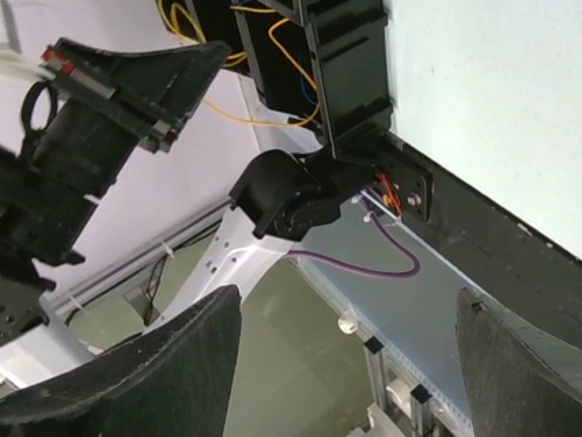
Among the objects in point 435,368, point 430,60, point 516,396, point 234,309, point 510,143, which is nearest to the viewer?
point 516,396

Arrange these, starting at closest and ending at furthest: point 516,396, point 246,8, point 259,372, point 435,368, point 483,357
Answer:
point 516,396 < point 483,357 < point 246,8 < point 435,368 < point 259,372

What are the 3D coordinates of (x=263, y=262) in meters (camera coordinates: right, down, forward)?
(-0.027, 0.045, 0.552)

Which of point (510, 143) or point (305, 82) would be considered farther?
point (305, 82)

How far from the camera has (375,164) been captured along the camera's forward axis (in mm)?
553

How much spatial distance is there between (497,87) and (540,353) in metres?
0.32

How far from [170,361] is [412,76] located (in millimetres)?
405

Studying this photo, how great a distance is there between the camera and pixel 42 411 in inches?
2.58

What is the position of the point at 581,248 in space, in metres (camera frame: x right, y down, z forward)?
(0.220, 0.023, 0.380)

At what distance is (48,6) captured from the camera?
633 mm

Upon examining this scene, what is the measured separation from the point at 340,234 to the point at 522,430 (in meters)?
0.73

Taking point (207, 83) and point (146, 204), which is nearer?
point (207, 83)

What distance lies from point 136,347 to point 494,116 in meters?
0.36

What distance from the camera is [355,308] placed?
0.97 m

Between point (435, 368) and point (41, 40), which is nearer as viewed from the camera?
point (41, 40)

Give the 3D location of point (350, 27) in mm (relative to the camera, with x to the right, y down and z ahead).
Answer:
(47, -150, 418)

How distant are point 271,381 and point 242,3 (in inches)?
64.21

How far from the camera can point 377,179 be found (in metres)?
0.57

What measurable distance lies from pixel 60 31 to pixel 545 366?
2.277 ft

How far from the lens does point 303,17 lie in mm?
383

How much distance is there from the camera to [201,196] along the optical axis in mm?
911

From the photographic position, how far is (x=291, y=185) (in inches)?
20.35

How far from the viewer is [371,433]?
113.2 centimetres
